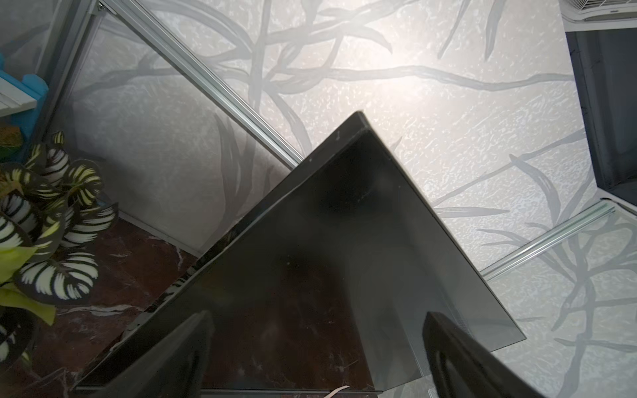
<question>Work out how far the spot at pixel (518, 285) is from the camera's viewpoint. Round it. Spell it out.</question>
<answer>thirty inches</answer>
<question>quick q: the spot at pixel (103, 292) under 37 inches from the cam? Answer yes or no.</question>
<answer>yes</answer>
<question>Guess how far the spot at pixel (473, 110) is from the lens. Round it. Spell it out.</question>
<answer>twenty-one inches</answer>
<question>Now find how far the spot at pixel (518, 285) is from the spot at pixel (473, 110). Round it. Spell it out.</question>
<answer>twenty-four inches</answer>
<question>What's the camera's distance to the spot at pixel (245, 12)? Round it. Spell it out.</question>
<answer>fifteen inches</answer>
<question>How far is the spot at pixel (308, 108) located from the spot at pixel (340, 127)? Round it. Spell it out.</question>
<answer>sixteen inches</answer>
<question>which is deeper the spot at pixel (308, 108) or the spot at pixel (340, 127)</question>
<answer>the spot at pixel (308, 108)</answer>
